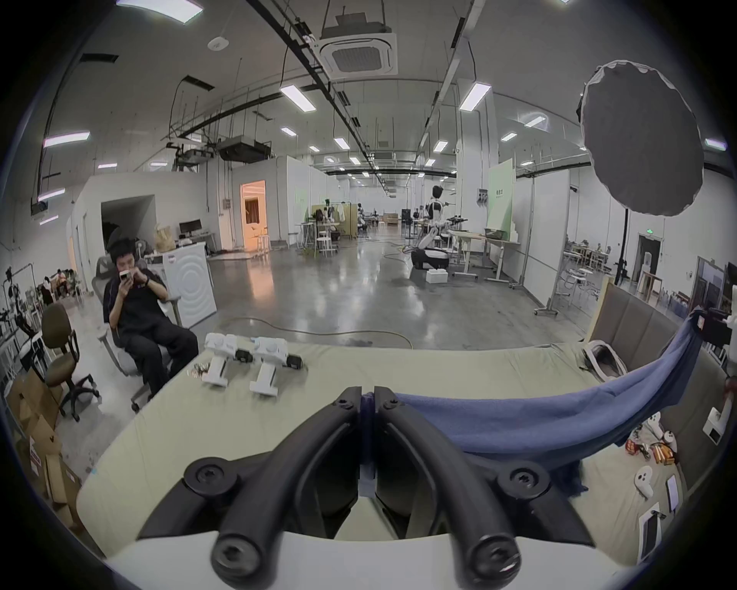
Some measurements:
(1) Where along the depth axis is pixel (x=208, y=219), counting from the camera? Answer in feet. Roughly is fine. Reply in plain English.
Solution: The distance from the camera to pixel (x=208, y=219) is 18 ft.
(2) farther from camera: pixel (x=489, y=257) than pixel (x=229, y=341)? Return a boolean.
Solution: True
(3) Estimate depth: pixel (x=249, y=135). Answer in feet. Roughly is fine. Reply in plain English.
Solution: From the viewpoint of this photo, pixel (x=249, y=135) is 16 ft away.
